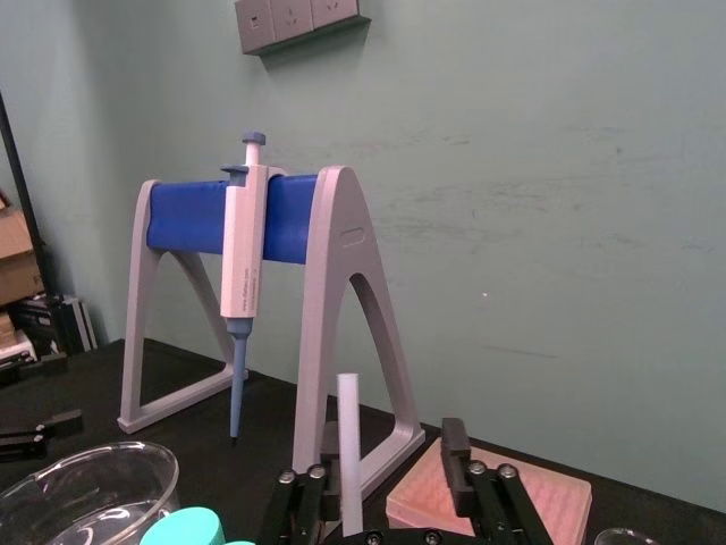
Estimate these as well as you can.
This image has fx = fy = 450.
d(the point at 145,308, the point at 680,513) (centimetres):
52.7
nearer the camera, the point at 680,513 or the point at 448,27:
point at 680,513
foreground pick, the point at 441,278 vs the point at 602,481:
point at 602,481
